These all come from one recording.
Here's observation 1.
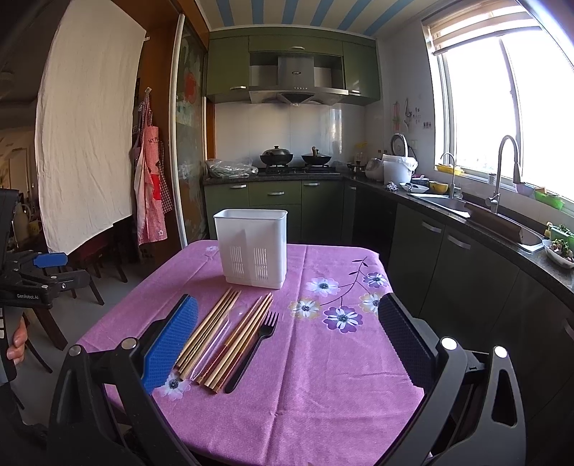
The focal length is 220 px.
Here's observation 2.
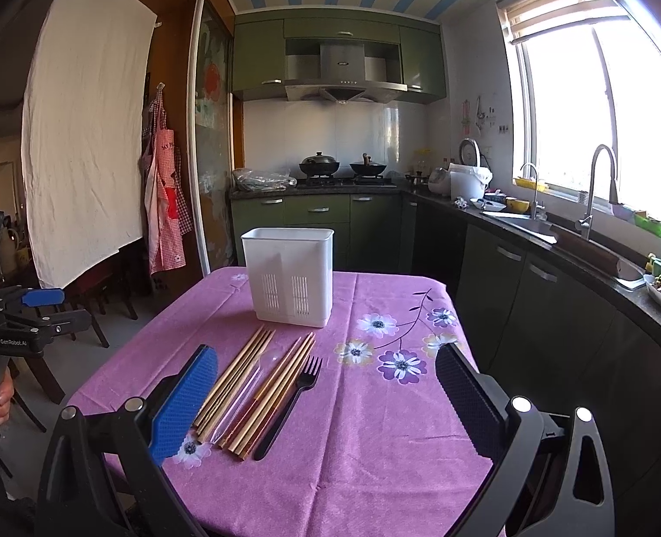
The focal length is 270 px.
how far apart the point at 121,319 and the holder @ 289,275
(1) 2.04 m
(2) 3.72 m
1
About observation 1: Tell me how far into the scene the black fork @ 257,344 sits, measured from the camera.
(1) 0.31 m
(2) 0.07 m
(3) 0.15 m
1
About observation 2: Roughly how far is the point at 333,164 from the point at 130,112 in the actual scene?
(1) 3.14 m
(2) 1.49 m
2
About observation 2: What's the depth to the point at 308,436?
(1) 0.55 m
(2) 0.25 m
2
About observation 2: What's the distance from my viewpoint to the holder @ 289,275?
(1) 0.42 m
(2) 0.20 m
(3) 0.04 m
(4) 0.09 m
1
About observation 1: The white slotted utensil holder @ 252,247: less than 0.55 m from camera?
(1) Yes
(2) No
1
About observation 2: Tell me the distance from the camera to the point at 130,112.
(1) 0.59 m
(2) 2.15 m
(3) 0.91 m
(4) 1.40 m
3
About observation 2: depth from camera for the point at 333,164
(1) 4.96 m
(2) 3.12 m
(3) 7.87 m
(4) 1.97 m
4
